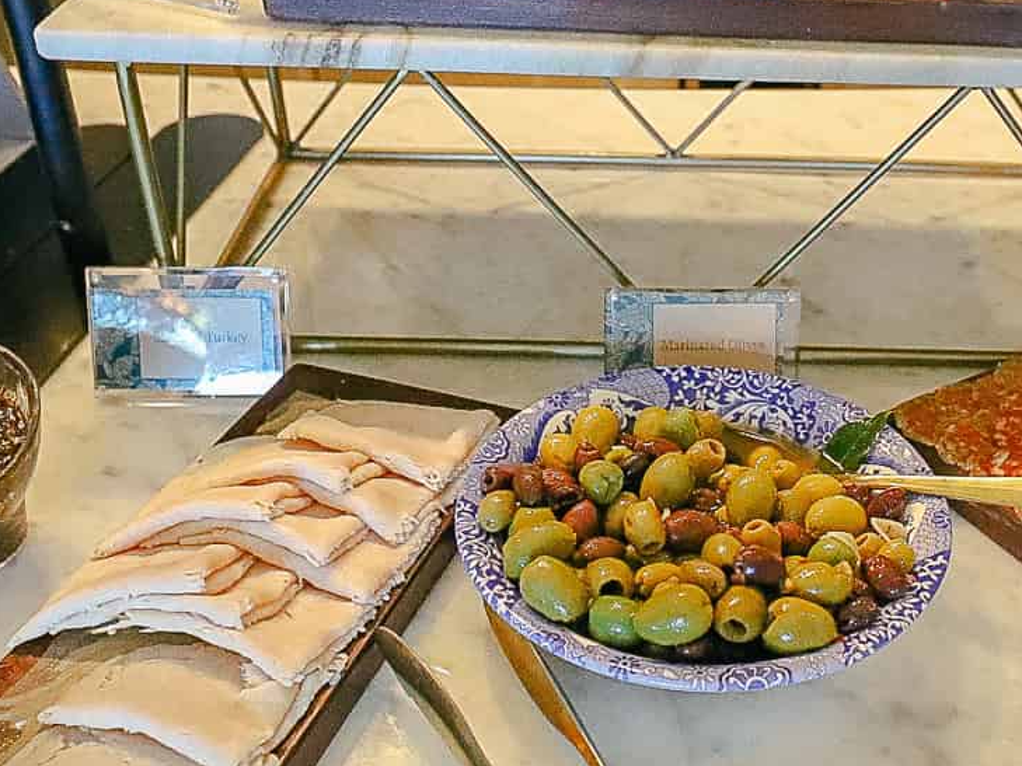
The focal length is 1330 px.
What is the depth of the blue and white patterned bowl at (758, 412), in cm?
82.1
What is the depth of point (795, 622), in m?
0.729
